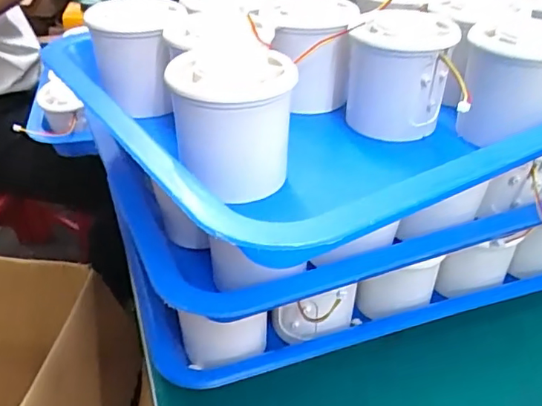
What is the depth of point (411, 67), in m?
0.29
